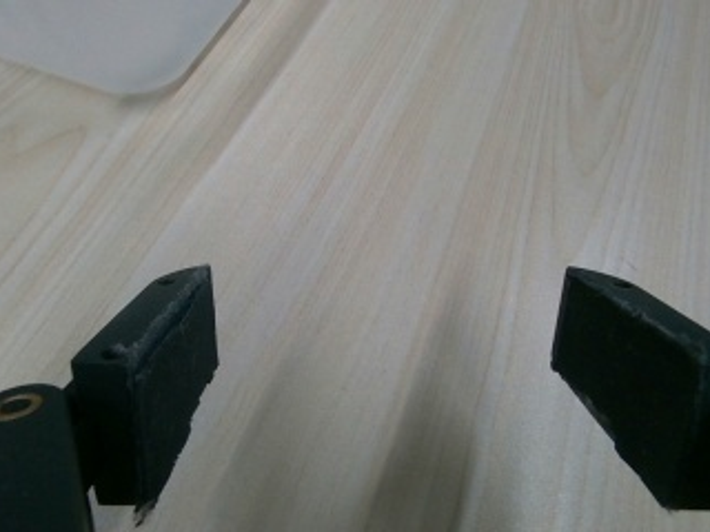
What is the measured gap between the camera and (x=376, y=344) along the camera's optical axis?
0.135 metres

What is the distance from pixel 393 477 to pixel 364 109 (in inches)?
4.96

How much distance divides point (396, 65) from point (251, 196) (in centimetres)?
8.4

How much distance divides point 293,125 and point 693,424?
0.477 feet

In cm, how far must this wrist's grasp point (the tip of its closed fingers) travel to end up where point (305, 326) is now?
3.2

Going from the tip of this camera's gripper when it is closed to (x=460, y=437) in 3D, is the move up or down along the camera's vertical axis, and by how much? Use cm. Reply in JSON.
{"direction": "down", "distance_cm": 3.7}

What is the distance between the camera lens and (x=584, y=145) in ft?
0.588

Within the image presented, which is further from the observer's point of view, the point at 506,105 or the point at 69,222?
the point at 506,105

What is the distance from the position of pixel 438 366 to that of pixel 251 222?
0.071m

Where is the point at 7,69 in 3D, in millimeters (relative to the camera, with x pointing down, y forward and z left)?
(-73, 174, 129)

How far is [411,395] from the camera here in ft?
0.425

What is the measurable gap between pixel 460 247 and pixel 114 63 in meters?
0.145

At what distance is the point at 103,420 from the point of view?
0.210 feet

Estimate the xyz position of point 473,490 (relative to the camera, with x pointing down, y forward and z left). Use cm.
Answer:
(5.6, 11.9, -2.9)

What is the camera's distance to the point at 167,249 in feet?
0.474

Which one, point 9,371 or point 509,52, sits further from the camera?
point 509,52

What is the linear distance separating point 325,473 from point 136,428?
0.214ft

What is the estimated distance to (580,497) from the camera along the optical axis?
0.395 ft

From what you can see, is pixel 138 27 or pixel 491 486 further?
pixel 138 27

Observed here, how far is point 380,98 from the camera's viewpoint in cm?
18.2

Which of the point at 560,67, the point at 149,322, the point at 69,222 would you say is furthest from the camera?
the point at 560,67

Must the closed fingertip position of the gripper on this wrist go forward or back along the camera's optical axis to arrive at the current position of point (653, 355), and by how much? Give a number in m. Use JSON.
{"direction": "back", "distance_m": 0.042}

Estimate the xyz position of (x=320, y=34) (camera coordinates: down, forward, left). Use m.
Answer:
(-0.096, 0.198, 0.014)

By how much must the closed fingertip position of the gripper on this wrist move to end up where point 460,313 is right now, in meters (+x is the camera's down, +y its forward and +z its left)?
(0.006, 0.029, -0.024)

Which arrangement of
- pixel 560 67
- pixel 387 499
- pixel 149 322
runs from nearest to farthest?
1. pixel 149 322
2. pixel 387 499
3. pixel 560 67

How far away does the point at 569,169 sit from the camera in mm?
173

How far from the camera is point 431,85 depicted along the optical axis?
0.617 feet
